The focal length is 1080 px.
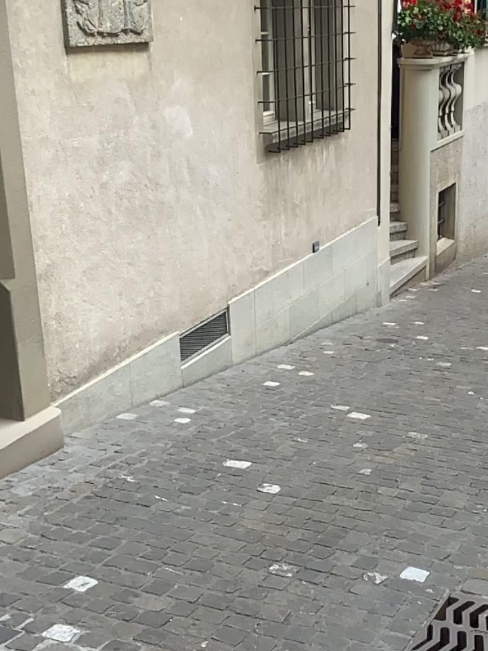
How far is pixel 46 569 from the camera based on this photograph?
3.77 meters

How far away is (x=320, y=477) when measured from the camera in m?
4.79

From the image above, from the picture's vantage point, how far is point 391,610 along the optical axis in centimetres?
353

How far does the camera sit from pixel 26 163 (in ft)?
16.5

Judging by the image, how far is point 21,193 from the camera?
16.1 feet

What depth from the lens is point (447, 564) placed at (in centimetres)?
392
